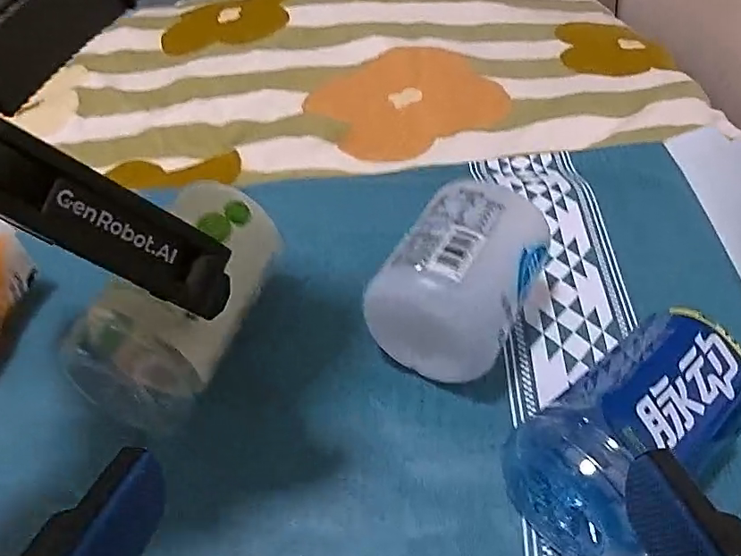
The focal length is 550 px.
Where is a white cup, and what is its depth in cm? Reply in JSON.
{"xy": [453, 280], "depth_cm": 20.3}
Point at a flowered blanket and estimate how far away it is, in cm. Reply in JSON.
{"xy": [408, 83], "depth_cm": 74.8}
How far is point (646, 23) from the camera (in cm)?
104.3
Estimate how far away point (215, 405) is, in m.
0.238
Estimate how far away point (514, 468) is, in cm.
18.0
